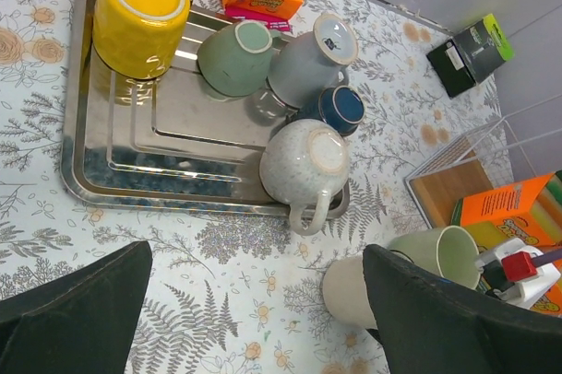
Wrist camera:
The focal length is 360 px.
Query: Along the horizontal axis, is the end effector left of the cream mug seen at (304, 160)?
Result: Yes
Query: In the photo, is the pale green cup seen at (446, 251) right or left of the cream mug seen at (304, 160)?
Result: right
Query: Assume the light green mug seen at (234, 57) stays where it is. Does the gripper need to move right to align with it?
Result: No
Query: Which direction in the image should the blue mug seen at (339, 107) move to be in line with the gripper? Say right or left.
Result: left
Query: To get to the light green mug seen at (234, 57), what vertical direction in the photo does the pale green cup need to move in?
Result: up
